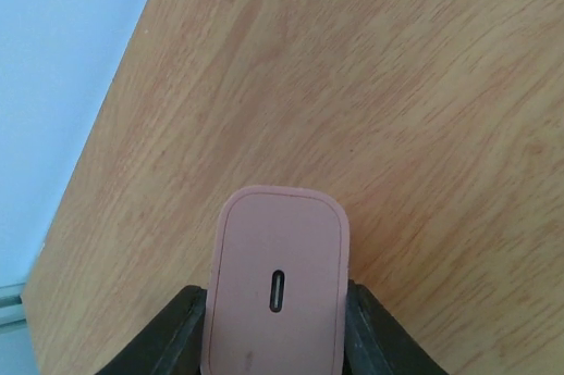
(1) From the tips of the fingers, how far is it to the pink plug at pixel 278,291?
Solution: Approximately 13 millimetres.
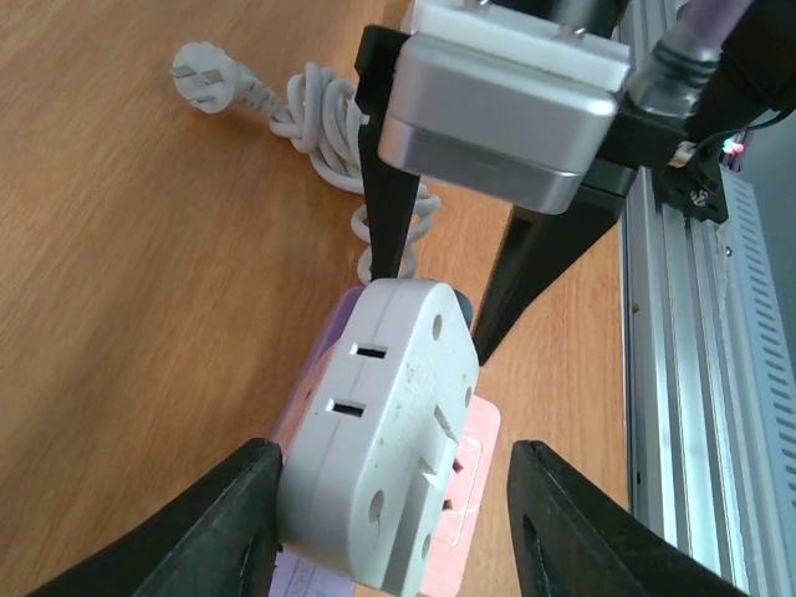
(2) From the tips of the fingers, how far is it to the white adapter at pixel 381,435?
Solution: Approximately 8 millimetres.
